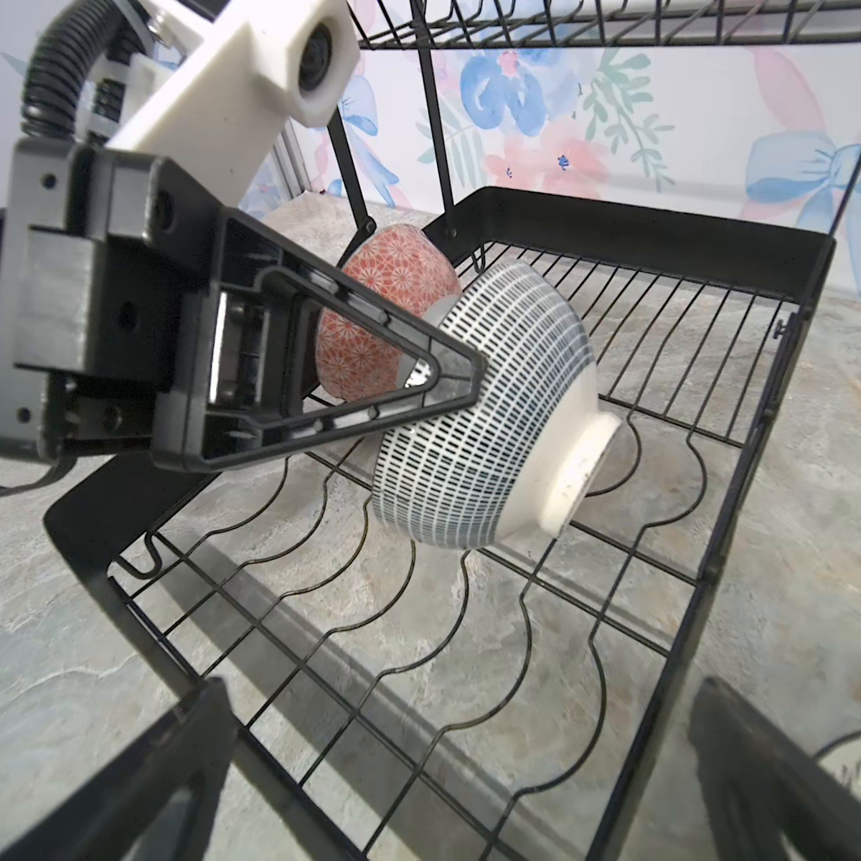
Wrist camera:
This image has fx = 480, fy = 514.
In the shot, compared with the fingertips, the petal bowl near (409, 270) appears higher.
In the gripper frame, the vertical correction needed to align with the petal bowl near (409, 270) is 4.0 centimeters up.
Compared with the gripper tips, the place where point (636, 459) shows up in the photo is higher.
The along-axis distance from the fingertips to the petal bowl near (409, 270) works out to 22.9 centimeters.
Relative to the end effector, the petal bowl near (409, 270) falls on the left.
